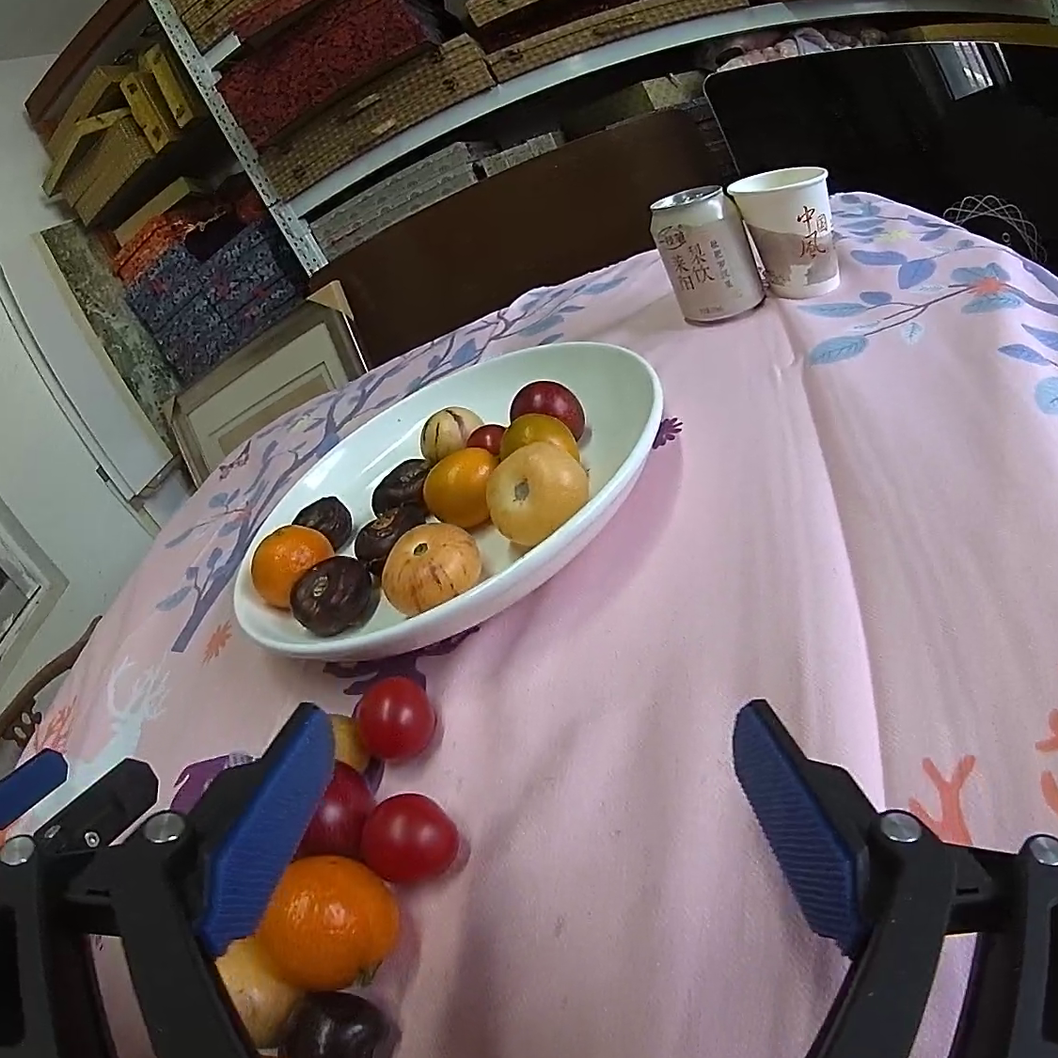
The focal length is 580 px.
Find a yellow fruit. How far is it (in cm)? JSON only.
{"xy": [540, 483], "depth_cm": 22.9}
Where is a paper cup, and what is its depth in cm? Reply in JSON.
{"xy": [785, 207], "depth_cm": 29.4}
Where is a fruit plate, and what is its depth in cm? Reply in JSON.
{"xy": [613, 381], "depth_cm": 30.9}
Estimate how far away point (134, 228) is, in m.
1.130
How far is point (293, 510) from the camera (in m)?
0.361
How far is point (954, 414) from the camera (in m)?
0.193
